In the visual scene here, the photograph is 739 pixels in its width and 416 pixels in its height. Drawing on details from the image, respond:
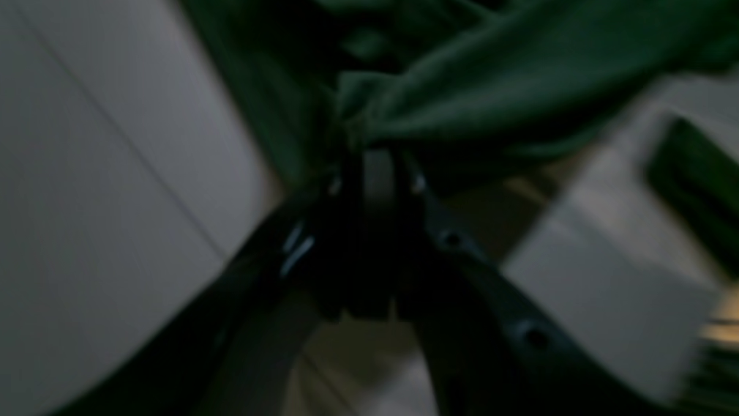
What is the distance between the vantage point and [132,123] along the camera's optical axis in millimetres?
195

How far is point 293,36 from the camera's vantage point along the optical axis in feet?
0.686

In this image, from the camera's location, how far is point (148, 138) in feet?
0.643

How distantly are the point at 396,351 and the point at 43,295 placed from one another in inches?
6.54

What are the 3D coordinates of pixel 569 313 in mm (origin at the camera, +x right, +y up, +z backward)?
(117, -62, -230)

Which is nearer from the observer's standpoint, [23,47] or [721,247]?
[23,47]

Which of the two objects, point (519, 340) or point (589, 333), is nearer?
point (519, 340)

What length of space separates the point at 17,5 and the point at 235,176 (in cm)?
13.1

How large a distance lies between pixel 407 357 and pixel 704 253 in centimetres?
21.5

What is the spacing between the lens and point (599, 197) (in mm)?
249

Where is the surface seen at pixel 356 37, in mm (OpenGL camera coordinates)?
(-7, 90, -211)

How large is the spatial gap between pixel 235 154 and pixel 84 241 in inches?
3.12

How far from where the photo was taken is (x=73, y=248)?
0.594 feet

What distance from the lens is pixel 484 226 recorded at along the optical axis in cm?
22.8

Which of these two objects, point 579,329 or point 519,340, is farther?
point 579,329

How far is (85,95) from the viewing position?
0.631 ft

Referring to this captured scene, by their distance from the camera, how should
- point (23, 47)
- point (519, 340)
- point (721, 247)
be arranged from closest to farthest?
point (519, 340)
point (23, 47)
point (721, 247)

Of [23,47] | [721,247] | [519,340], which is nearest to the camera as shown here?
[519,340]

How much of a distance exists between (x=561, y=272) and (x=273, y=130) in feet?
0.601

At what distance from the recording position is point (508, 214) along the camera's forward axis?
233 mm

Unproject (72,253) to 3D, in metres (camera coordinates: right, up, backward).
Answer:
(-0.136, -0.021, -0.181)

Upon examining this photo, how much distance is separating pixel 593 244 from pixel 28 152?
305 millimetres

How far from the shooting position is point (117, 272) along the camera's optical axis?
183mm
